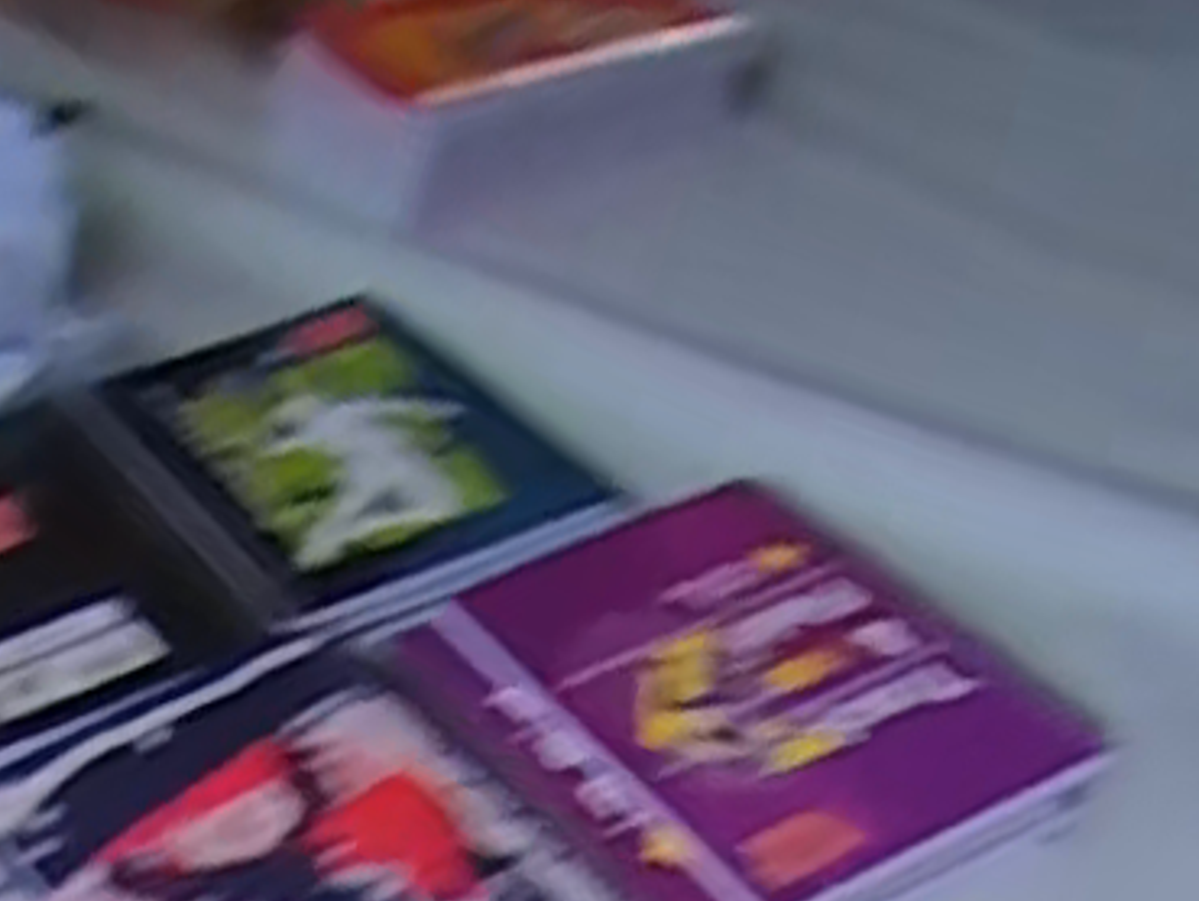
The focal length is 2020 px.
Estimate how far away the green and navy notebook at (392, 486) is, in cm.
82.6
